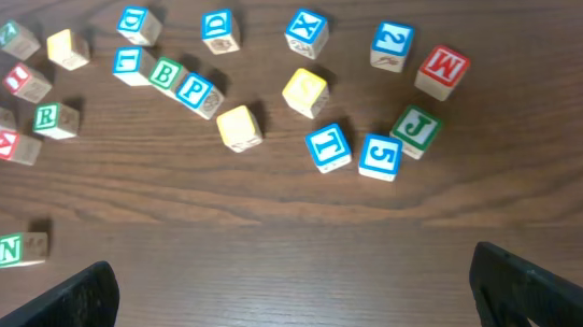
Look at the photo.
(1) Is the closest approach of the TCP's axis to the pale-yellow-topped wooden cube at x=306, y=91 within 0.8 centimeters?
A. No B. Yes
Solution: A.
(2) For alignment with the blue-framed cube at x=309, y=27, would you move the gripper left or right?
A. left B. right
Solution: B.
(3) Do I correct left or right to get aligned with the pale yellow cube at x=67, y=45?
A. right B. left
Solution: B.
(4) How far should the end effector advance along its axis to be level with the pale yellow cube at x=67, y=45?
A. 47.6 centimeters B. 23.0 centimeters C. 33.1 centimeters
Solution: C.
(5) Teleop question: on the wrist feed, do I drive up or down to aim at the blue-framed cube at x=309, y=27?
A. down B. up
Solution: B.
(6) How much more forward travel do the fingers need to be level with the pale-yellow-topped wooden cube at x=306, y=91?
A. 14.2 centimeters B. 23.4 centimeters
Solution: B.
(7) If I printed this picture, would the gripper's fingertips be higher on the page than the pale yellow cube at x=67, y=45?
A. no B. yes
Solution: A.
